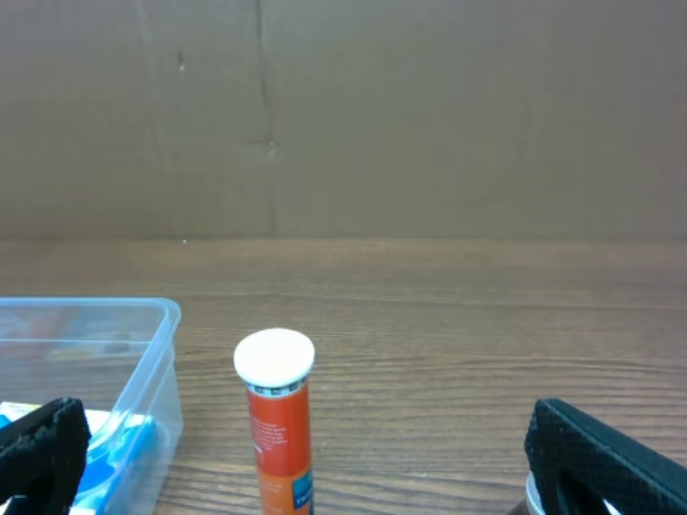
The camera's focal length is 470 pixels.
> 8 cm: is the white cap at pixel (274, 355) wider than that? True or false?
false
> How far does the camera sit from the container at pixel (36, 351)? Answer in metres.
~0.341 m
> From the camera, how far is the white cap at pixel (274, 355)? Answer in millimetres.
~197 mm
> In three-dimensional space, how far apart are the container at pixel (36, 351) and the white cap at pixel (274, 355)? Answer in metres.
~0.236 m
